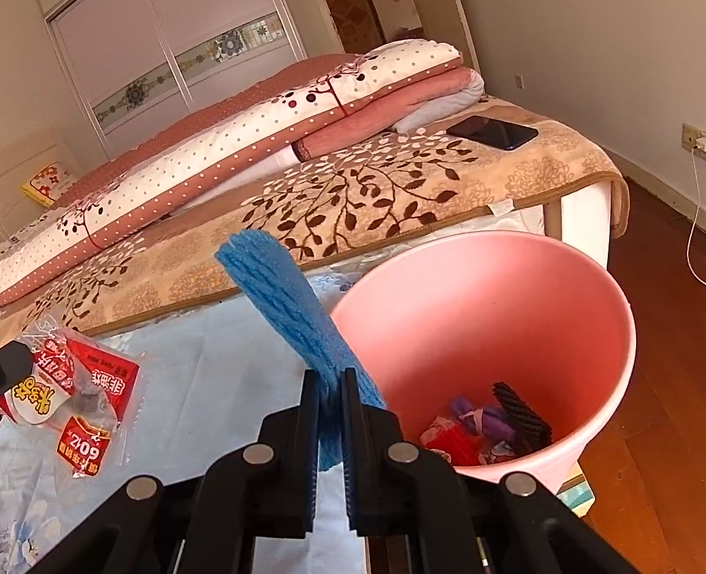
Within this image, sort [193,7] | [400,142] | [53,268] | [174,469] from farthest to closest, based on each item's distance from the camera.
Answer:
1. [193,7]
2. [53,268]
3. [400,142]
4. [174,469]

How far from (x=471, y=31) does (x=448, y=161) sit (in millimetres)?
2311

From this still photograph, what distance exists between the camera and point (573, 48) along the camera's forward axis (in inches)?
47.36

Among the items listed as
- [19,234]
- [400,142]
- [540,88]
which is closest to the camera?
[400,142]

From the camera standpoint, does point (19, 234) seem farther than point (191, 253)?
Yes

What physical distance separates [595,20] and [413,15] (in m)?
2.393

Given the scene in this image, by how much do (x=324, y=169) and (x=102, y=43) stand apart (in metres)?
2.748

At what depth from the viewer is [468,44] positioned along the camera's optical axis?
2076 mm

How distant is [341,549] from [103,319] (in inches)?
21.41

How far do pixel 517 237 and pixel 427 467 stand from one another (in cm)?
26.4

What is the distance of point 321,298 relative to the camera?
0.362 m

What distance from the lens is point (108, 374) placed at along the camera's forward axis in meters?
0.129

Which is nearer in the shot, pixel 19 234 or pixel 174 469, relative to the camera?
pixel 174 469

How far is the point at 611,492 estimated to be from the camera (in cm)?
47.2

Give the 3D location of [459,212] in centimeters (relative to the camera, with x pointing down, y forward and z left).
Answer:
(-9.3, 45.9, -13.5)

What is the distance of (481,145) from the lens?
20.13 inches

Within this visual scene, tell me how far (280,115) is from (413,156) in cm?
25.2

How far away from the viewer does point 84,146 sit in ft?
7.039

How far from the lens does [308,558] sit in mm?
168

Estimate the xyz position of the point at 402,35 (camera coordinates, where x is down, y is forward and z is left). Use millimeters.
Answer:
(-2328, 2943, -491)

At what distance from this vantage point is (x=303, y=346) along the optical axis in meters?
0.116

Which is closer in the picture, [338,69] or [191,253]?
[191,253]

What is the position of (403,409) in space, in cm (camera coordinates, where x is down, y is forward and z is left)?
(11.8, 35.0, -5.0)
